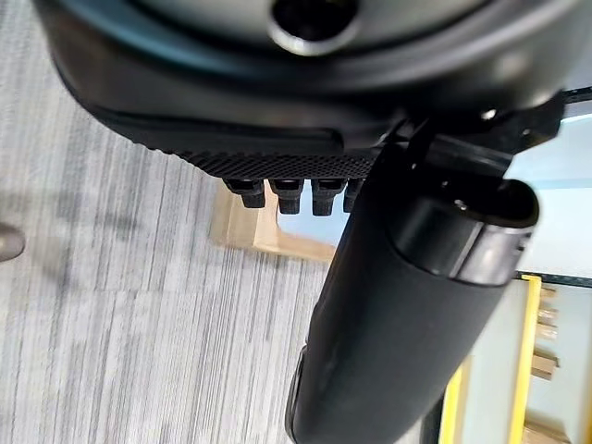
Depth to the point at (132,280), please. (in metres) Approximately 0.636 metres.
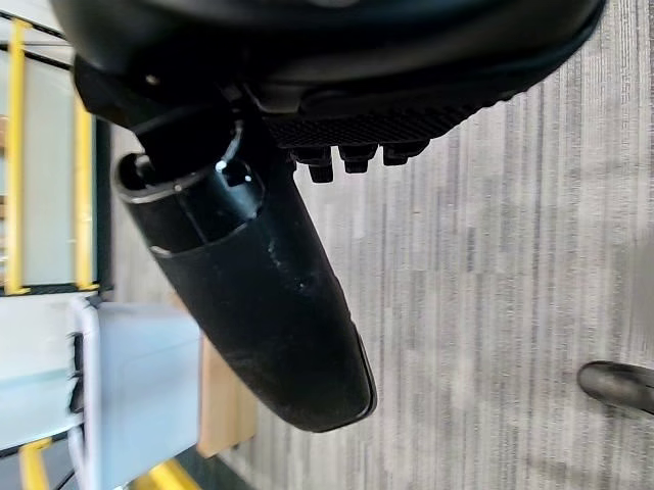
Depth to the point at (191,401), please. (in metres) Approximately 1.009 metres.
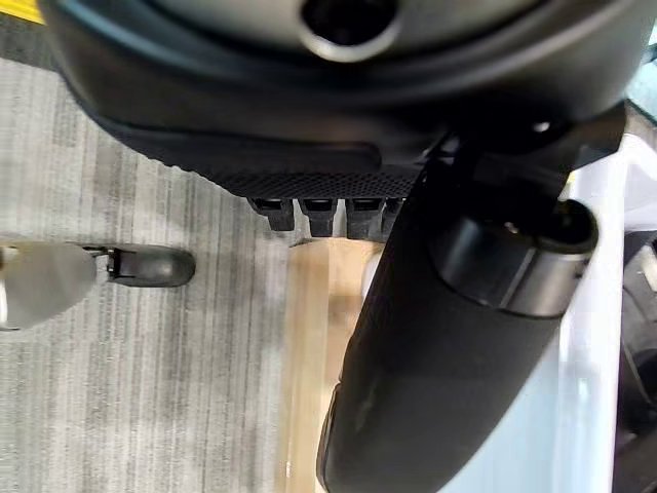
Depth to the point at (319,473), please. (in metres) Approximately 0.108 metres.
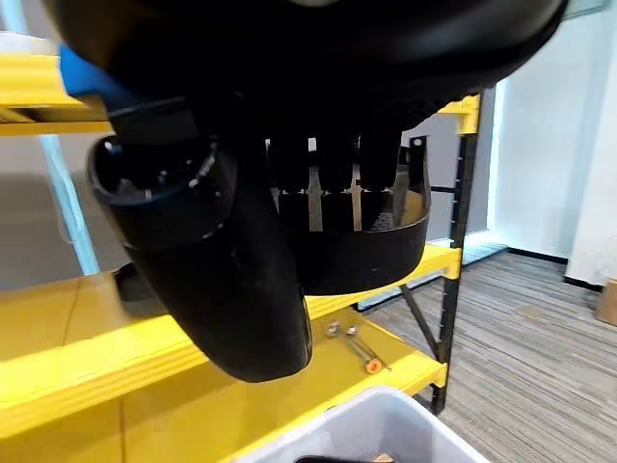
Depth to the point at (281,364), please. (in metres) Approximately 0.087 metres.
